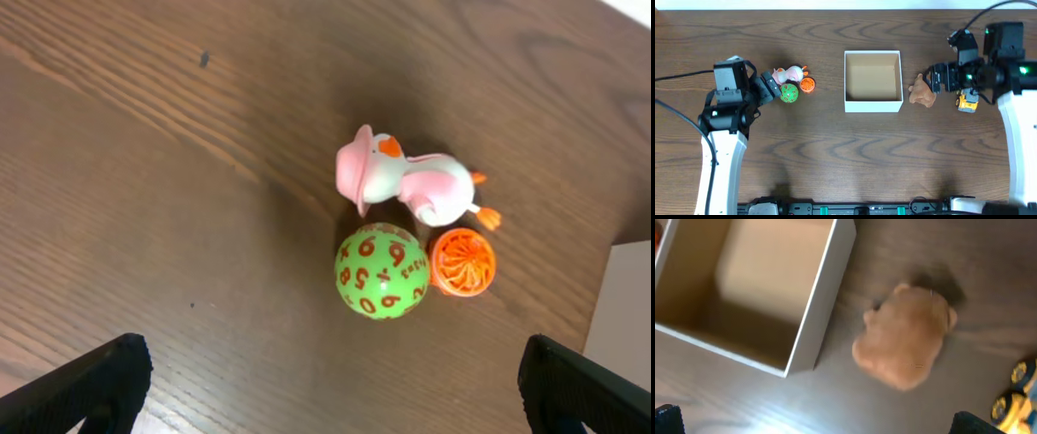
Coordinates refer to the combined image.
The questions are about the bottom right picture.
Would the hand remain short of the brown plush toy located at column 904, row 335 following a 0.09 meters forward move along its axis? Yes
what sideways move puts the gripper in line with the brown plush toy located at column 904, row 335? 0.080 meters to the right
